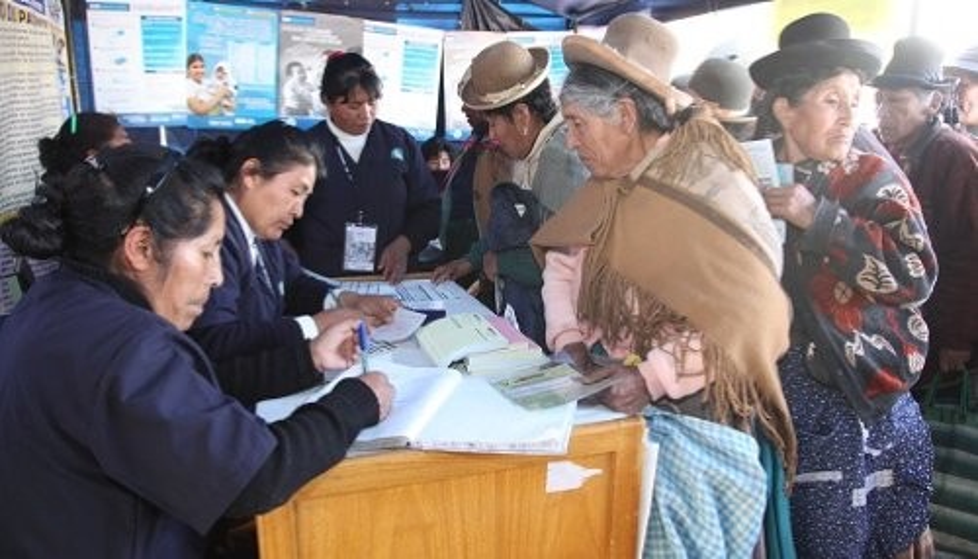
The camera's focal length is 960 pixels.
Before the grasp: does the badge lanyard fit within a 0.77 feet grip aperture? Yes
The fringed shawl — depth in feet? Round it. 6 feet
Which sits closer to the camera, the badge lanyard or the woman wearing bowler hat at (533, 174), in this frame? The woman wearing bowler hat
